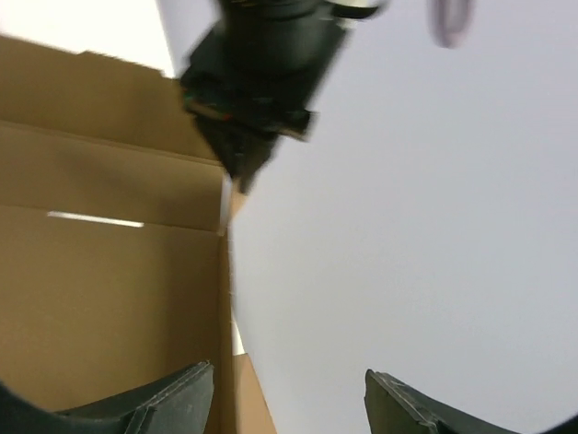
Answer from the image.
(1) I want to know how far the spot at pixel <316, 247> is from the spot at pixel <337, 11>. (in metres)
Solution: Best guess: 0.437 m.
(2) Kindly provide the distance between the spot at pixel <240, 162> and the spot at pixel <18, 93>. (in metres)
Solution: approx 0.163 m
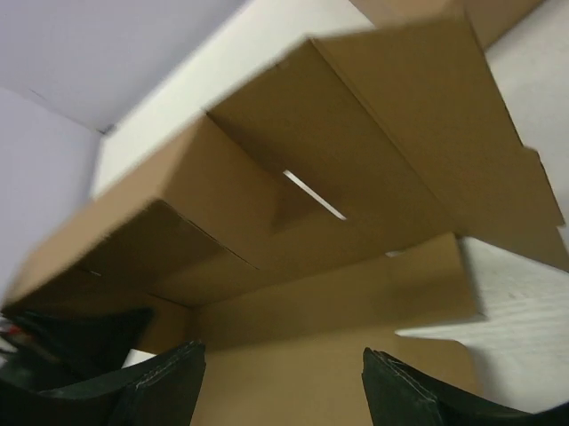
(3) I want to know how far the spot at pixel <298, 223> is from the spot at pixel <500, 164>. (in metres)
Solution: Best guess: 0.123 m.
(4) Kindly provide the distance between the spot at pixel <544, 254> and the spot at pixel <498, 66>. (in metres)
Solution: approx 0.142 m
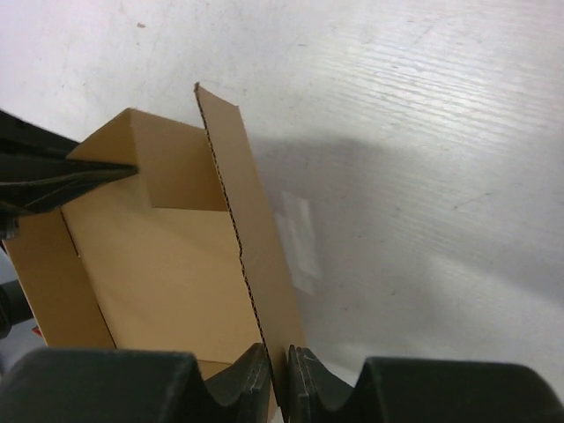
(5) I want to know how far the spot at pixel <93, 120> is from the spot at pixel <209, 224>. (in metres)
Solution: Best guess: 0.237 m.
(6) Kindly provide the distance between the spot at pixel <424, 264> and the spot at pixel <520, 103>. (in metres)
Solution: approx 0.101 m
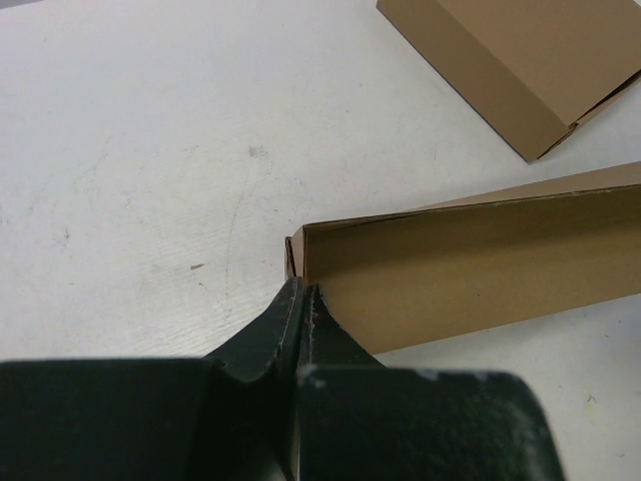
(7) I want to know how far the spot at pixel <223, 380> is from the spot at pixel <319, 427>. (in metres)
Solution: Best guess: 0.014 m.
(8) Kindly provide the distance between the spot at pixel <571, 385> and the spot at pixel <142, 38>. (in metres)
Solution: approx 0.552 m
